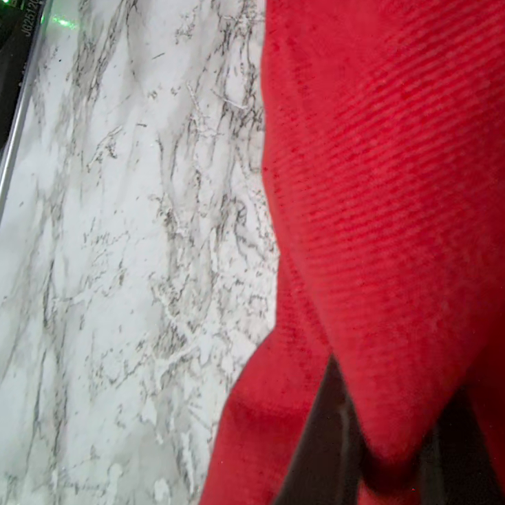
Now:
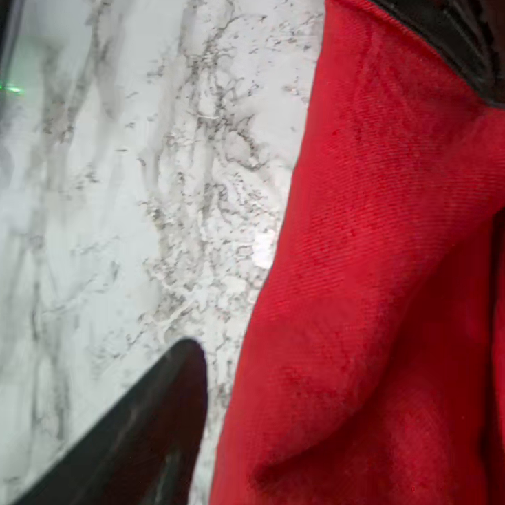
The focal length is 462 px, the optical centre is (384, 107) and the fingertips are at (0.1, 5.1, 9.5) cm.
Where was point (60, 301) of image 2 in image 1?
[69, 290]
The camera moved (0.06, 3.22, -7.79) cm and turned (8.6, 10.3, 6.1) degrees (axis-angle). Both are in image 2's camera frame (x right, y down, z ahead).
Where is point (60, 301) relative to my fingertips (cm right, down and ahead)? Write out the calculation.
Match in image 1: (69, 290)
Lens distortion: small
Corrected for the turn = (69, 290) rotated by (-8.6, -10.3, -6.1) degrees = (-77, 463)
Shift in y = 463 - 301 = 162 px
Pixels from centre = 463 - 107 = 356 px
Depth = (focal length * move down - pixels from centre * move ahead) / shift = (462 * 3.22 - 356 * (-7.79)) / 162 = (1487.64 - (-2773.24)) / 162 = 4260.88 / 162 = 26.3 cm
Right of the camera ~ -18.4 cm
Down from the camera ~ 10.3 cm
From the fingertips = (right, down, depth) - fingertips = (-18.4, 10.3, 26.3) - (0.1, 5.1, 9.5) = (-18.5, 5.2, 16.8) cm
Is that point where the fingertips would close? no
